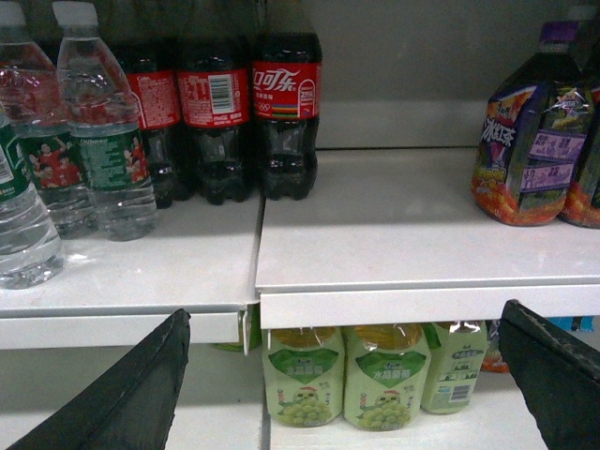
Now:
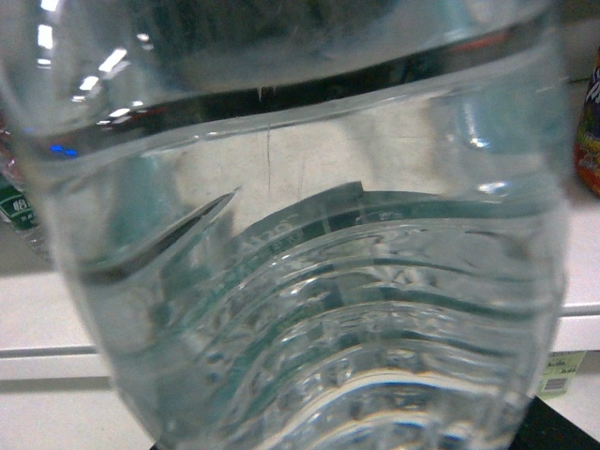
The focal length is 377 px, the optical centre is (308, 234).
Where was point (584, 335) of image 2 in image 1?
[478, 297]
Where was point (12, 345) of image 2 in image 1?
out of view
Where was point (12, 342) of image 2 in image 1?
out of view
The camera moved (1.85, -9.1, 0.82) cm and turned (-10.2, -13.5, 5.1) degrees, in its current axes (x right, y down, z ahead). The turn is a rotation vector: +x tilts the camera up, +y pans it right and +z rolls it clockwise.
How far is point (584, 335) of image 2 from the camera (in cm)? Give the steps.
Match in image 1: (478, 297)
Lens distortion: small
Without the rotation = (478, 297) rotated by (10.2, 13.5, -5.1) degrees = (600, 212)
Disparity in y = 212 − 335 = -123 px
Pixels from centre = 212 − 234 = -22 px
Depth = (focal length × move down − pixels from centre × move ahead) / disparity = (377 × (-9.1) − (-22) × 0.82) / (-123) = (-3430.7 − (-18.04)) / (-123) = -3412.66 / (-123) = 27.7 cm
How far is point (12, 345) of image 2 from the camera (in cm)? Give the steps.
Match in image 1: out of view, so can't triangulate
Estimated depth ≈ 38.9 cm
